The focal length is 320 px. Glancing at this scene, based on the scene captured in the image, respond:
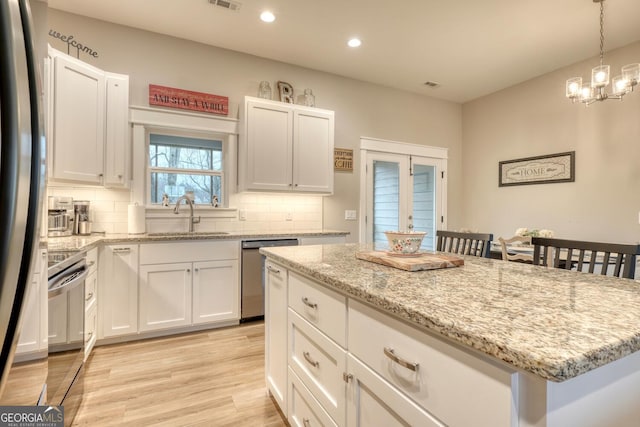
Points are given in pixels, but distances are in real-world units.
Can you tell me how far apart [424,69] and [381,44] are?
86 cm

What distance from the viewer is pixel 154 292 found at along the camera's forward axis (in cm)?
272

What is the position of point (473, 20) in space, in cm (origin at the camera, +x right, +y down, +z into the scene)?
(139, -175, 287)

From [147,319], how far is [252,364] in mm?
1062

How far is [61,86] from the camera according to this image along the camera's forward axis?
7.75 ft

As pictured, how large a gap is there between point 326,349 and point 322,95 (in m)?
3.43

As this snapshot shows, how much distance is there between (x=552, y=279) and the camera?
1.12 m

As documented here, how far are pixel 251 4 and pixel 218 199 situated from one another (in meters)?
1.89

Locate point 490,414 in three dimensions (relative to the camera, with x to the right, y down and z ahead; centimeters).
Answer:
(32, 38, 60)

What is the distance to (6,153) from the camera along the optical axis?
0.40 meters

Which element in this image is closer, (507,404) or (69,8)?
(507,404)

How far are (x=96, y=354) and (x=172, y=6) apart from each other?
2.93 metres

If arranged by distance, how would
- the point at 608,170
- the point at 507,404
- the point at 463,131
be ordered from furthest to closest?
the point at 463,131 → the point at 608,170 → the point at 507,404

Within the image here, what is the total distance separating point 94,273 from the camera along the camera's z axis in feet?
8.05

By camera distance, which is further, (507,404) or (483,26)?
(483,26)

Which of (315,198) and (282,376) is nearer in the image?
(282,376)

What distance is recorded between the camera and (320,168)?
144 inches

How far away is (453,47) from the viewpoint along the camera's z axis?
335 centimetres

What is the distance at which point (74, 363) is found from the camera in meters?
1.65

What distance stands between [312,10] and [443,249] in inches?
90.4

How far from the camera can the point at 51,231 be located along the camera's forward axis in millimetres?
2422

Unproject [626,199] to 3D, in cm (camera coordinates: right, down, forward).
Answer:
(312, -14, 322)

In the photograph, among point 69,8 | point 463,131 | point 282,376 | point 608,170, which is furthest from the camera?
point 463,131
